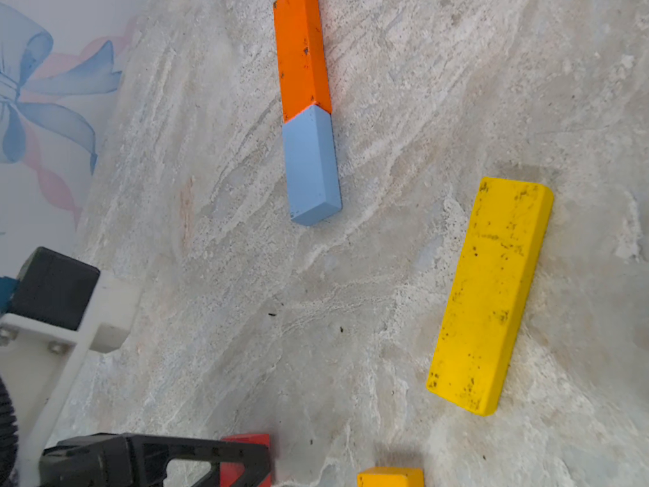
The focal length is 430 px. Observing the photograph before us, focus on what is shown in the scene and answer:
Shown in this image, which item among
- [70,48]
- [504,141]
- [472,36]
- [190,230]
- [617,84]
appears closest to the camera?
[617,84]

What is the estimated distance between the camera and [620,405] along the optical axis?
136 mm

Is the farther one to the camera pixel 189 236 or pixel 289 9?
pixel 189 236

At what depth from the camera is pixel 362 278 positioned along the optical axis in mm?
234

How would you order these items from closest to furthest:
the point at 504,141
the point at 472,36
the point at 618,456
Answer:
1. the point at 618,456
2. the point at 504,141
3. the point at 472,36

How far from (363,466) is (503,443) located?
0.077 metres

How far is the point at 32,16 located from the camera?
0.522m

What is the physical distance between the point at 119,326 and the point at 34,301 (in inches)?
1.28

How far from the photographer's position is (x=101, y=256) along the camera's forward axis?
0.467m

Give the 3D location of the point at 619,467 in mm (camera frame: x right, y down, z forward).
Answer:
(107, 76, 132)

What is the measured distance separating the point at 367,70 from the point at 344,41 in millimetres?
30

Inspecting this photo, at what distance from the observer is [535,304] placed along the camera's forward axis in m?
0.166

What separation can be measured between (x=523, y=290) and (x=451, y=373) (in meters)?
0.044

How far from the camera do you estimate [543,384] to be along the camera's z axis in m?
0.157

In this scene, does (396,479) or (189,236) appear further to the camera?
(189,236)

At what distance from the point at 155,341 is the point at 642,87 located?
0.359 meters

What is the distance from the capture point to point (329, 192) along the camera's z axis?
248 millimetres

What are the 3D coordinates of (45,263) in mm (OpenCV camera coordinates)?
(-117, 10, 216)

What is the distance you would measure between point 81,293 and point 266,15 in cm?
22.8

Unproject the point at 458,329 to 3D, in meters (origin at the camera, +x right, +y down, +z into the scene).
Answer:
(0.057, 0.034, 0.173)

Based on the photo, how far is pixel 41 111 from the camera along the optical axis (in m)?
0.543

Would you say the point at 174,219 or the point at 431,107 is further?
the point at 174,219

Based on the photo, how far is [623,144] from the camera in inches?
6.05
